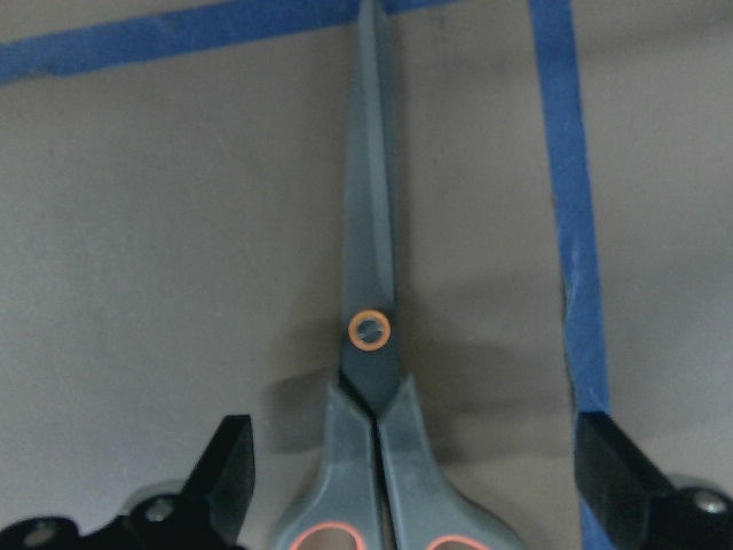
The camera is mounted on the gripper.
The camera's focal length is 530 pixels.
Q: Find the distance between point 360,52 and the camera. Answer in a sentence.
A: That's 13.5 centimeters.
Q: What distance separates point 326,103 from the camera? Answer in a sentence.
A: Point 326,103 sits about 13.8 centimeters away.
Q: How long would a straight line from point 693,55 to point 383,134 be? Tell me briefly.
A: Best guess: 8.3 centimeters.
